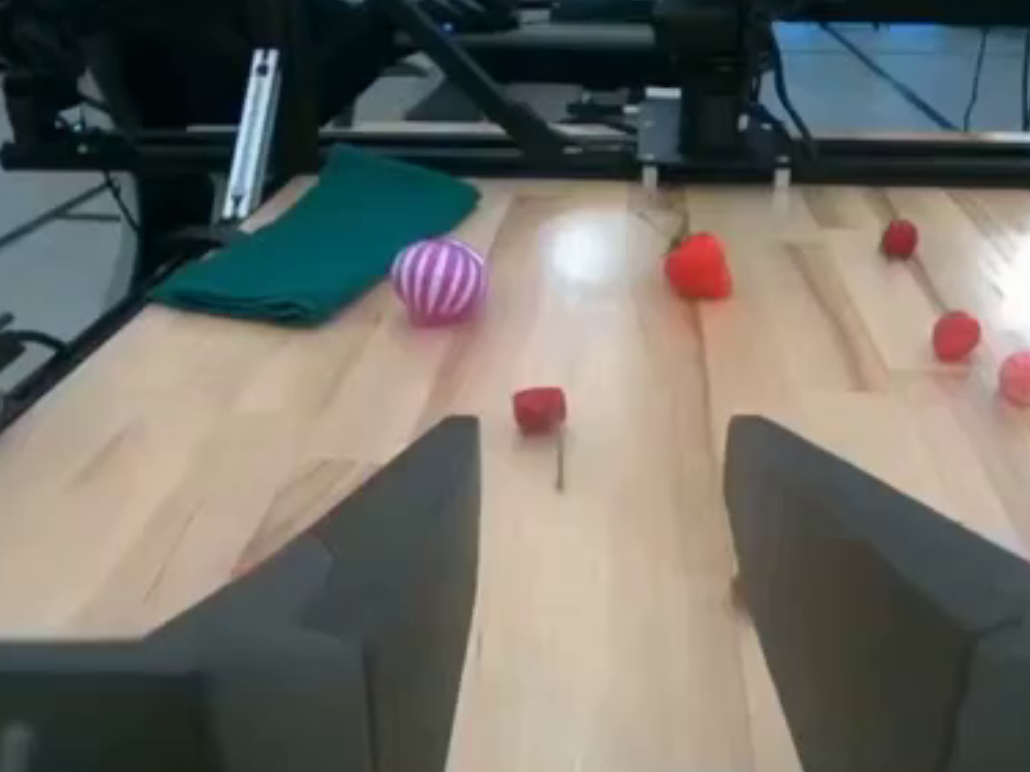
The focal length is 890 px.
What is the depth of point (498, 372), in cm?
46.0
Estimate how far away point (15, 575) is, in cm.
32.8
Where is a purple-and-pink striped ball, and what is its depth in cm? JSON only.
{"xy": [438, 270], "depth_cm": 50.2}
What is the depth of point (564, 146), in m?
0.761
